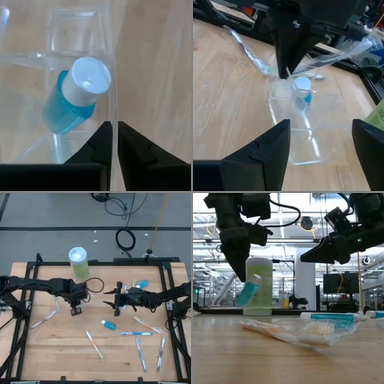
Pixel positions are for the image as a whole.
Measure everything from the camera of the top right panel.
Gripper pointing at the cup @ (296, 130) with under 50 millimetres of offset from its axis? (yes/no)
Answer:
No
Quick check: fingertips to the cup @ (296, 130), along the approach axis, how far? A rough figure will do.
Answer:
I'd say 0.17 metres.
